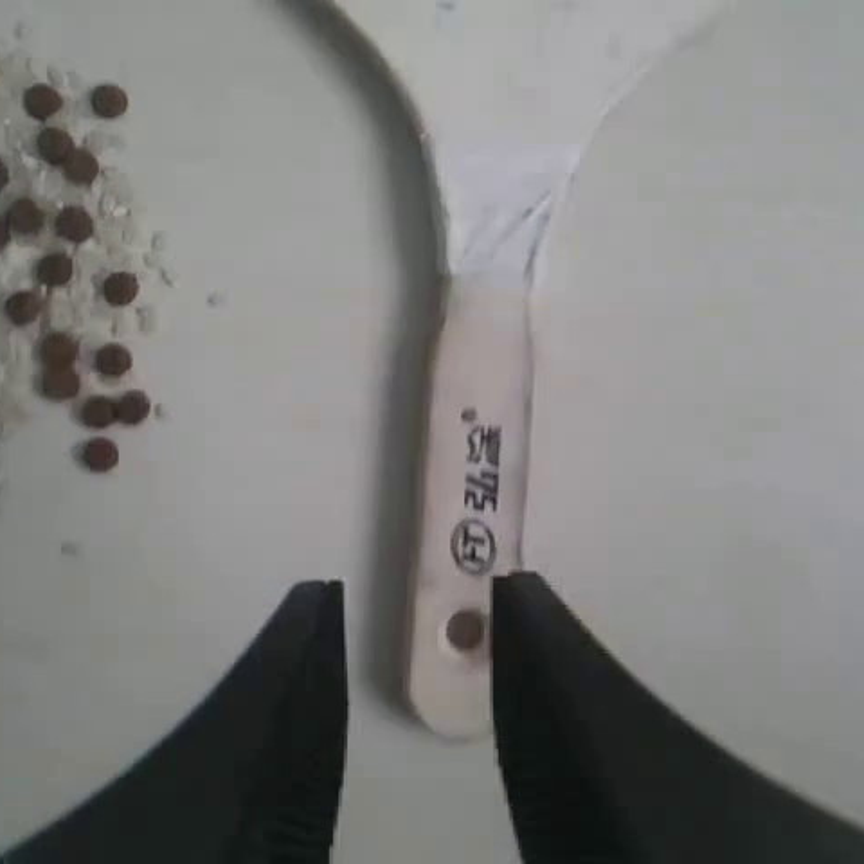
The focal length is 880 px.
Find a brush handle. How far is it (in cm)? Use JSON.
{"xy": [481, 373], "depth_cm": 20.1}
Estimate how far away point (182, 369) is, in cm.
20.9
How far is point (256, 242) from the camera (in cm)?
20.9
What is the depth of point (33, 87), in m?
0.20
